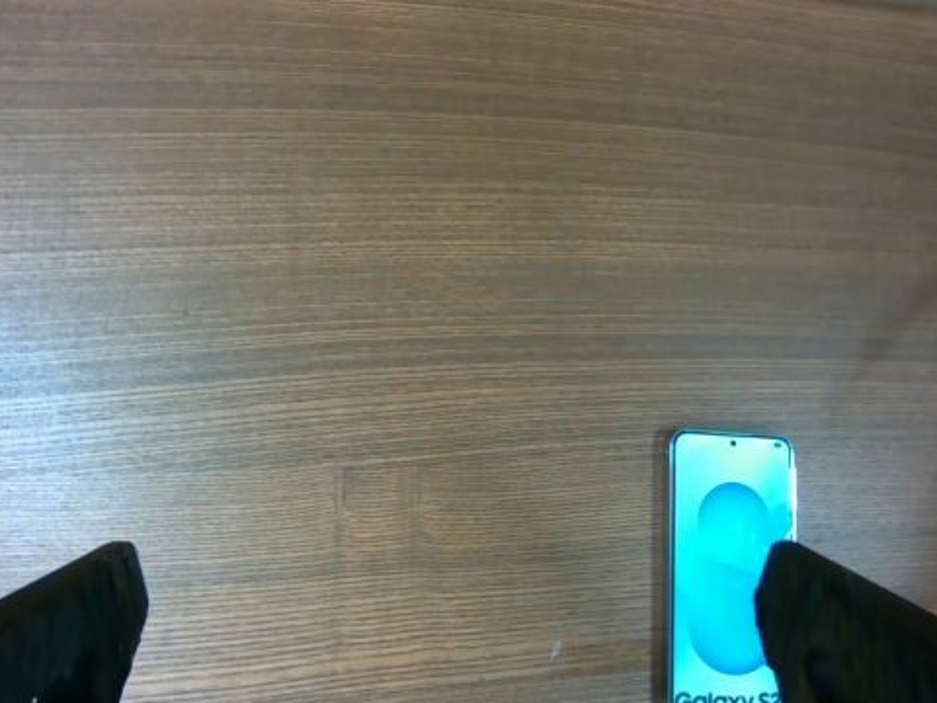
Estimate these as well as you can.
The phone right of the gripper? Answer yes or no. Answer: yes
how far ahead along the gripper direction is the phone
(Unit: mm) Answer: 197 mm
